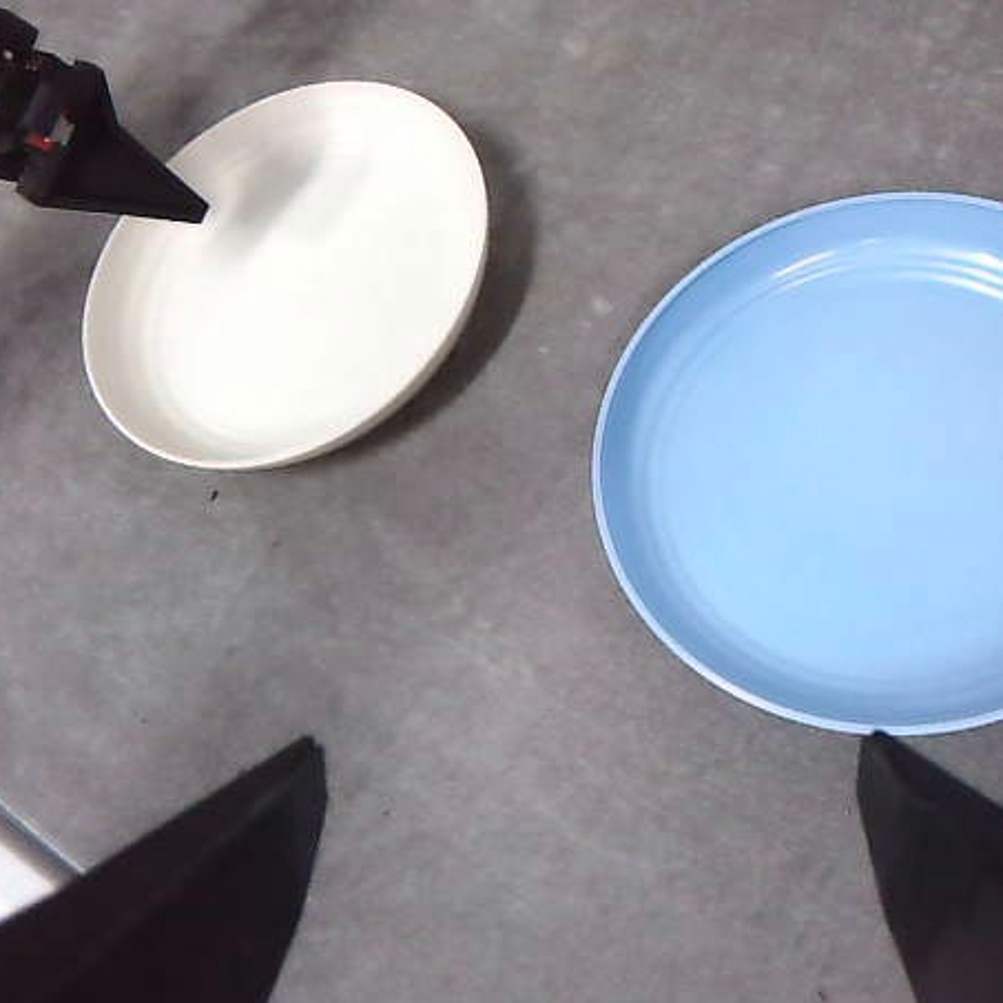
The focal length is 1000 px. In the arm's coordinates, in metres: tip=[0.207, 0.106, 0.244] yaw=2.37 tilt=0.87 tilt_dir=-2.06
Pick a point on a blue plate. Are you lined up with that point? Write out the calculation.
Blue plate: pixel (906, 441)
Spot straight below the gripper: (814, 922)
Gap right in the picture ≈ 0.048 m
Gap up in the picture ≈ 0.158 m
Picture right, in the arm's axes = (cos(yaw), sin(yaw)) = (cos(2.37), sin(2.37)) = (-0.717, 0.697)
Picture up, in the arm's axes = (-sin(yaw), cos(yaw)) = (-0.697, -0.717)
Move = gap right * picture right + gap up * picture up = 0.048 * (-0.717, 0.697) + 0.158 * (-0.697, -0.717) = (-0.145, -0.080) m
Goal = tip + move = (0.207, 0.106) + (-0.145, -0.080) = (0.062, 0.026) m
Length of the move = sqrt((-0.145)^2 + (-0.080)^2) = 0.166 m
Lined up (within 0.02 m)? 0.166 >= 0.02, so no
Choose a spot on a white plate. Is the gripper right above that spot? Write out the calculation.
White plate: pixel (251, 337)
Spot straight below the gripper: (814, 922)
Gap right in the picture ≈ -0.231 m
Gap up in the picture ≈ 0.254 m
Picture right, in the arm's axes = (cos(yaw), sin(yaw)) = (cos(2.37), sin(2.37)) = (-0.717, 0.697)
Picture up, in the arm's axes = (-sin(yaw), cos(yaw)) = (-0.697, -0.717)
Move = gap right * picture right + gap up * picture up = -0.231 * (-0.717, 0.697) + 0.254 * (-0.697, -0.717) = (-0.011, -0.343) m
Goal = tip + move = (0.207, 0.106) + (-0.011, -0.343) = (0.196, -0.237) m
Length of the move = sqrt((-0.011)^2 + (-0.343)^2) = 0.343 m
Lined up (within 0.02 m)? 0.343 >= 0.02, so no
